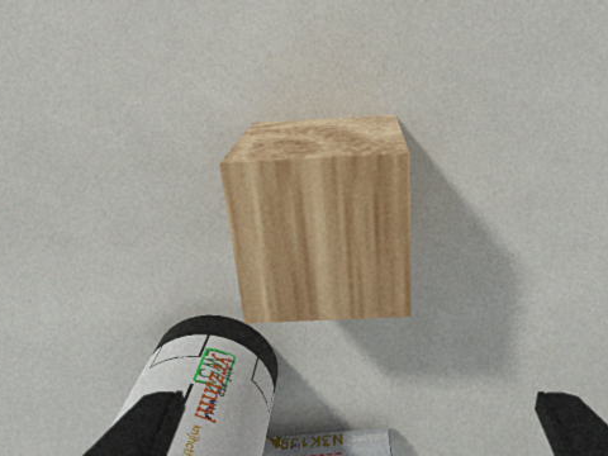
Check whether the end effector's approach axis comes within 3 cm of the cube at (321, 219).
yes
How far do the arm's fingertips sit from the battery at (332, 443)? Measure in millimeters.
Looks like 155 mm.
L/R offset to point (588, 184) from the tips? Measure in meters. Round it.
Approximately 0.09 m to the right.
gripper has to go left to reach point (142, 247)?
yes
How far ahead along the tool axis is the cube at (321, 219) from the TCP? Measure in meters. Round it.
I'd say 0.06 m.
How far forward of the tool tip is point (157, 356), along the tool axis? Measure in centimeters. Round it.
That'd be 9 cm.
